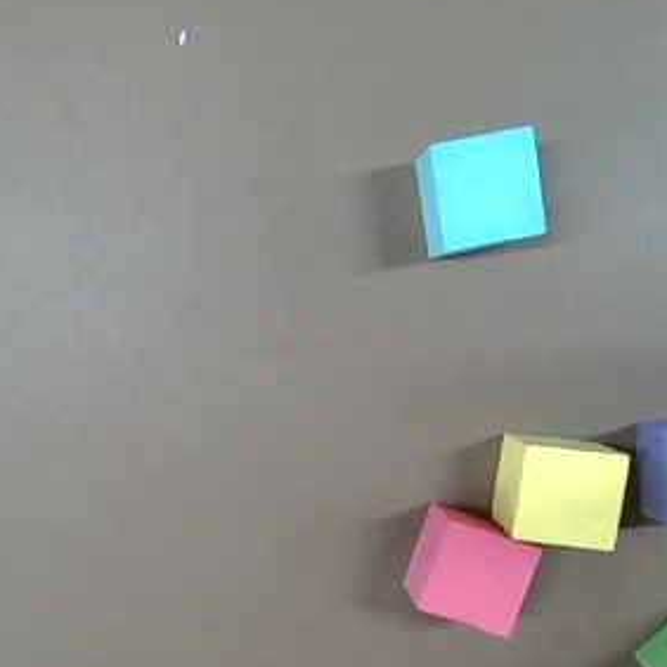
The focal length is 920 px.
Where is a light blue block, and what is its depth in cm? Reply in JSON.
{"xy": [481, 183], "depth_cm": 52.1}
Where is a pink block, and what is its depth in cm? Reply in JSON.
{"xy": [471, 573], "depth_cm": 55.9}
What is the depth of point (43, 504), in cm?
61.4
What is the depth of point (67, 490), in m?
0.61
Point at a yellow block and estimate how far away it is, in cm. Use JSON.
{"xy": [559, 490], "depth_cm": 55.2}
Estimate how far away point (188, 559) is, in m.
0.62
